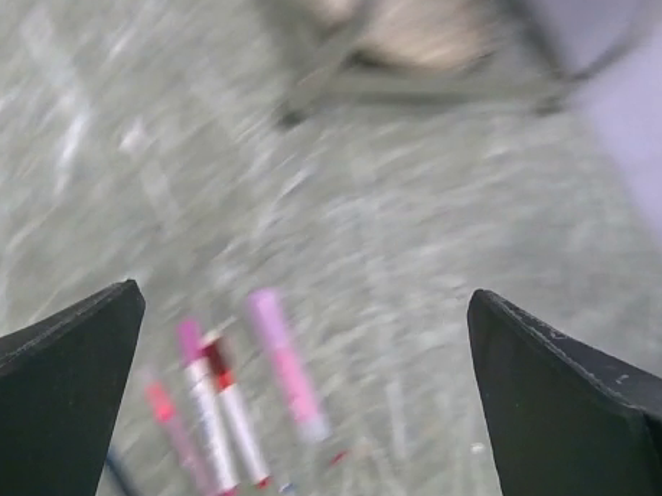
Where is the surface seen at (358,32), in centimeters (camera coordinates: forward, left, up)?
(41.4, -2.0, 16.0)

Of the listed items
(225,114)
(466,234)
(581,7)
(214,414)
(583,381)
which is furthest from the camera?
(581,7)

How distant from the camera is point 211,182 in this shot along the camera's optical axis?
456 mm

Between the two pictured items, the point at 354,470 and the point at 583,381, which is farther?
the point at 354,470

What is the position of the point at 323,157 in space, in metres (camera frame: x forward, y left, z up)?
(0.521, 0.007, 0.083)

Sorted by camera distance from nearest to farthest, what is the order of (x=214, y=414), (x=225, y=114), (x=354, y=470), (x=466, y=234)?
(x=214, y=414)
(x=354, y=470)
(x=225, y=114)
(x=466, y=234)

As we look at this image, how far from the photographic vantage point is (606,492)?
77 millimetres

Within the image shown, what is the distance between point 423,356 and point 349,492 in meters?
0.132

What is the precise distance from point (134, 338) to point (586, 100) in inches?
31.56

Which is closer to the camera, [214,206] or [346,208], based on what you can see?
[214,206]

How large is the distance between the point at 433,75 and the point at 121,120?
28.4cm

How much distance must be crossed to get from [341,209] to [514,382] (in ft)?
1.316

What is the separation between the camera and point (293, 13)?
0.493 metres

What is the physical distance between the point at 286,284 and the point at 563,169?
42.7 centimetres

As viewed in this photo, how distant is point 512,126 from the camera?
2.241 feet

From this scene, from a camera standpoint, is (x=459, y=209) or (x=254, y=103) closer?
(x=254, y=103)

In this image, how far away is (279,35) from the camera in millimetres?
548

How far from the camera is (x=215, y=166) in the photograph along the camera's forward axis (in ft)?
1.517

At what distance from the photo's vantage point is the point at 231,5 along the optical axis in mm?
531

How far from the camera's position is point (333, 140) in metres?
0.535

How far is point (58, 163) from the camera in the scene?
0.400m

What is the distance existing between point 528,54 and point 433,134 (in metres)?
0.212

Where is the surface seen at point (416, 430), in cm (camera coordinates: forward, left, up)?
(46.7, -7.0, -15.0)
